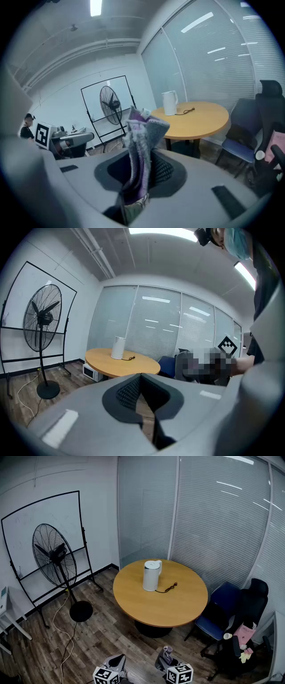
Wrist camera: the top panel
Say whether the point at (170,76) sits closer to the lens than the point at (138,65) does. Yep
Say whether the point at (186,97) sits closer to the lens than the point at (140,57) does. Yep
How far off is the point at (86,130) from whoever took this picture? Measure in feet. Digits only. 5.5
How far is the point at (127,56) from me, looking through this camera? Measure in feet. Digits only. 6.0
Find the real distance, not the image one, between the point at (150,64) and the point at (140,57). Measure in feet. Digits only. 1.9
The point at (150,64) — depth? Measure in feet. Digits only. 5.4
